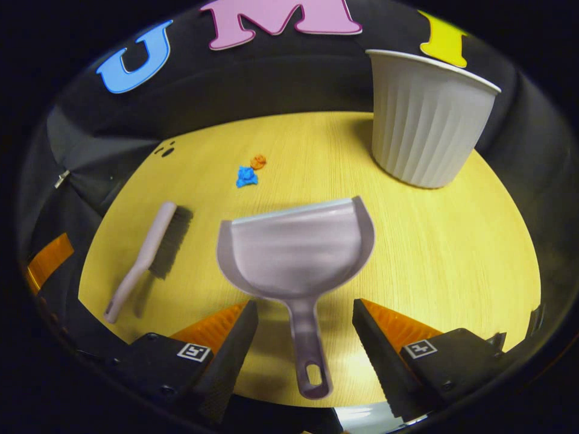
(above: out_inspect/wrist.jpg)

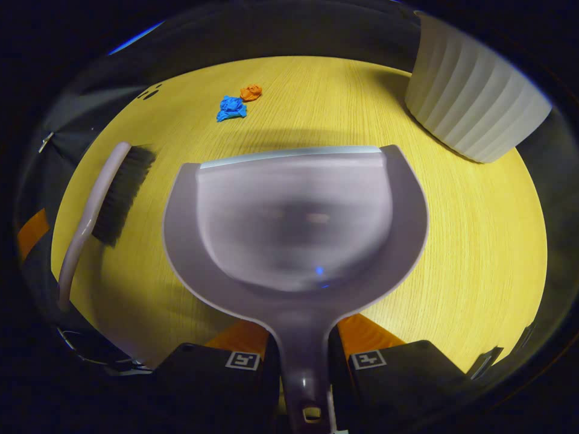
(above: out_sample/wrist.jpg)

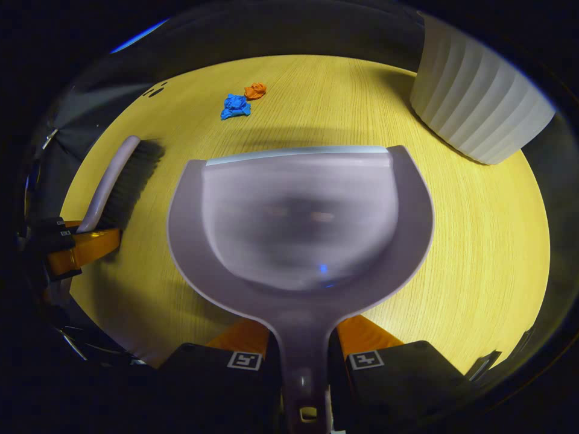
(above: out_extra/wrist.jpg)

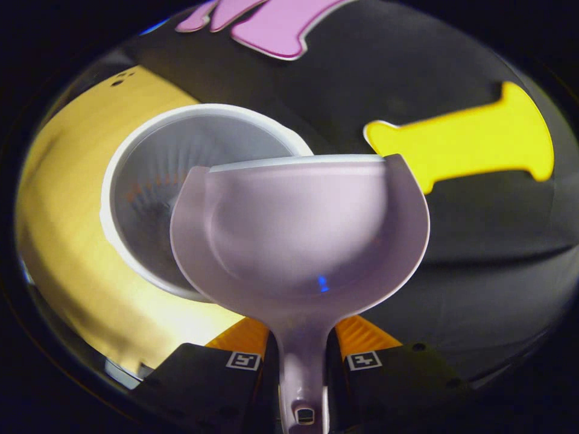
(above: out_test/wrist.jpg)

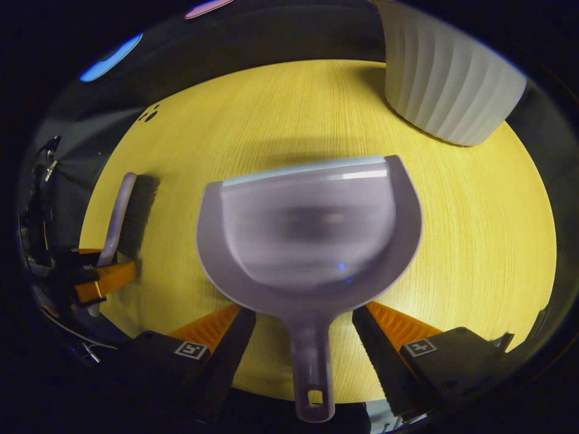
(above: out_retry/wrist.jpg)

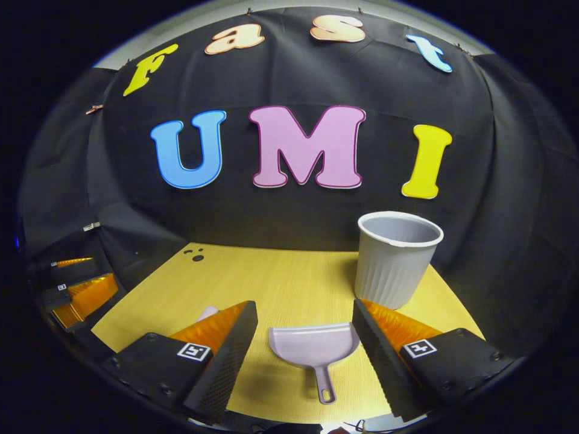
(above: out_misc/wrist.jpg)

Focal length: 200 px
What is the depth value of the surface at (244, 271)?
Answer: 24.3 in
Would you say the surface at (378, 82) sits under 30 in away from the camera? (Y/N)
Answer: Y
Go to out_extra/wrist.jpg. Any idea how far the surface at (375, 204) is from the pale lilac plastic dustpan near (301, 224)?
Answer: 2.5 in
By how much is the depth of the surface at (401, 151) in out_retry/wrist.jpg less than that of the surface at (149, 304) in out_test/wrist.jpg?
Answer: 3.5 in
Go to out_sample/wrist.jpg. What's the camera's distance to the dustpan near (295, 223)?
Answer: 6.0 in
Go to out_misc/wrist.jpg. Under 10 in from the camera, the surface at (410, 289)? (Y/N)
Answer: N
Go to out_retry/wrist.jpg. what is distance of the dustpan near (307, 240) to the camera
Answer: 5.8 in
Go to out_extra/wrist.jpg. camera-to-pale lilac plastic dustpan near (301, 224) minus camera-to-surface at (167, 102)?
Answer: -4.9 in
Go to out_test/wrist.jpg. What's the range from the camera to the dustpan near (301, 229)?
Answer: 6.2 in
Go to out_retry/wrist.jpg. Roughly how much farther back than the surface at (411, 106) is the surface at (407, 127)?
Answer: 1.3 in
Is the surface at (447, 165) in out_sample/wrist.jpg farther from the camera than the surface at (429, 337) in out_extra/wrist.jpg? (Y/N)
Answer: Y
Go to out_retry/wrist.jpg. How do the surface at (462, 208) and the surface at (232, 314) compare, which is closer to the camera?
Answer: The surface at (232, 314)
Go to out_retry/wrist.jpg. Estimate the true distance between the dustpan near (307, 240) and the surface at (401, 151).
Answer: 6.6 in
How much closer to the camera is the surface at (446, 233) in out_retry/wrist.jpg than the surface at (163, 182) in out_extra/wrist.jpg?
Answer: 1.8 in
